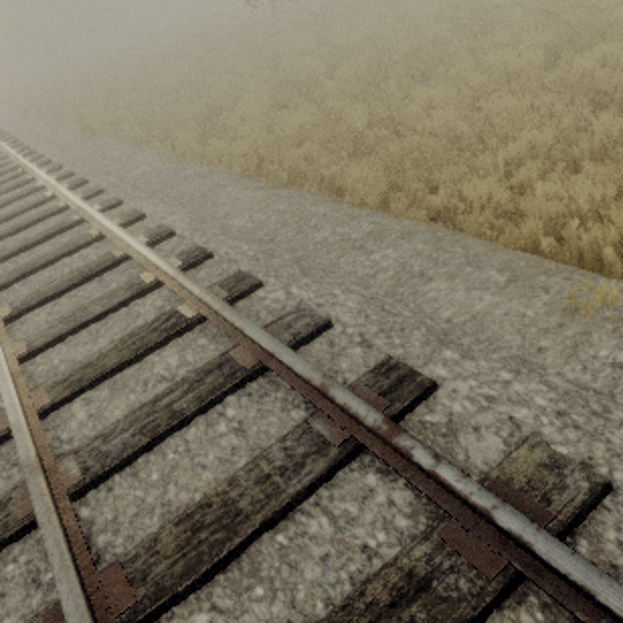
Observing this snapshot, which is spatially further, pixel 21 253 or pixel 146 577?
pixel 21 253

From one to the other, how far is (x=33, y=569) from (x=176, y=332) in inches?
82.9

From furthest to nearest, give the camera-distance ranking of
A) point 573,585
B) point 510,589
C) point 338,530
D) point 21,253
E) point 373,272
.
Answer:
point 21,253 > point 373,272 > point 338,530 > point 510,589 > point 573,585

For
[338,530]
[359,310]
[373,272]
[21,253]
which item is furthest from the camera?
[21,253]

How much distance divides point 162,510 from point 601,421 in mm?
2424

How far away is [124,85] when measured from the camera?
2706 cm

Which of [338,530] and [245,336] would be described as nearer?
[338,530]

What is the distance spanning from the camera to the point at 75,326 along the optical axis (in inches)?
253

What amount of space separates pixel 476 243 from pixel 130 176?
8104 millimetres

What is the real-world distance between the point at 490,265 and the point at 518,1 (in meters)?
13.0

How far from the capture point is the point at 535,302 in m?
4.26

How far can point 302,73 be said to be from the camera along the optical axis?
1496cm

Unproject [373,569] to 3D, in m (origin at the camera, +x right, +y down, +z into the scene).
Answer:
(0.29, 1.13, 2.89)

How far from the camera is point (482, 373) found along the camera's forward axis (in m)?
3.69

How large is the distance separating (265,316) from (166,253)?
2513 mm

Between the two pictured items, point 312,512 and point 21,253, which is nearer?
point 312,512

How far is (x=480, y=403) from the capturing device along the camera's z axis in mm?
3457

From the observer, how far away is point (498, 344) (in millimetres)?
4040

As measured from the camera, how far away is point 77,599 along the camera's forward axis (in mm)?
3170

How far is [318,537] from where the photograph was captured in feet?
10.5

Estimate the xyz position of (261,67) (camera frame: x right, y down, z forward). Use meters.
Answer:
(-1.16, -6.30, 16.91)

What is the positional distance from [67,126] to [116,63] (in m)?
17.9
